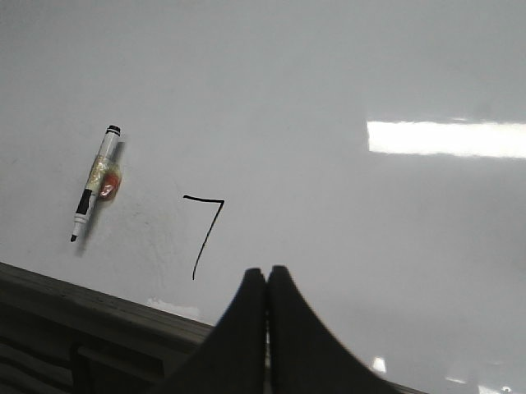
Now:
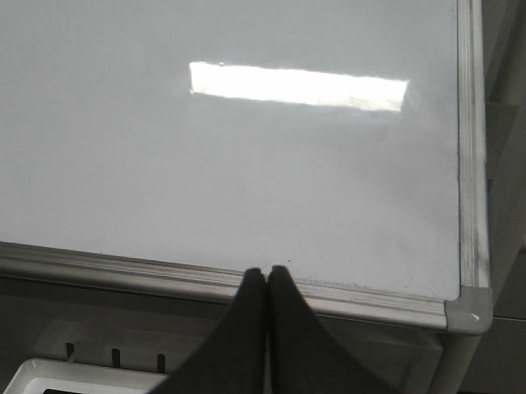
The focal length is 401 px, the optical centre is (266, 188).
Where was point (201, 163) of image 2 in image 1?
[418, 288]
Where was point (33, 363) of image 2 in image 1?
out of view
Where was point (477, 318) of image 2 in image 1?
out of view
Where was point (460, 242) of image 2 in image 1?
out of view
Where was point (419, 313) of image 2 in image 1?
out of view
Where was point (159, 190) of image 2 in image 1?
[378, 310]
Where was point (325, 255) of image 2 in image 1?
out of view
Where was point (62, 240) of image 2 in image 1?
hidden
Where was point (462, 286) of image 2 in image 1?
out of view
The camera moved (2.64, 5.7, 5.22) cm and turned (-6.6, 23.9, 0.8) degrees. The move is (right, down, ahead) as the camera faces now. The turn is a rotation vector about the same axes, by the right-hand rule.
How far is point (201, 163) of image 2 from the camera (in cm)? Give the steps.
Same point in image 1: (418, 288)
Lens distortion: small
With the camera's turn undone = (418, 288) rotated by (6.6, -23.9, -0.8) degrees = (244, 234)
Disparity in y = 234 − 163 = 71 px
Pixels from centre = 234 − 188 = 46 px
Depth = (focal length × move down − pixels from centre × move ahead) ÷ disparity = (401 × 5.7 − 46 × 5.22) ÷ 71 = (2285.7 − 240.12) ÷ 71 = 2045.58 ÷ 71 = 28.8 cm
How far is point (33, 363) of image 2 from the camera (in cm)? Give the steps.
Same point in image 1: out of view, so can't triangulate
Depth ≈ 36.9 cm
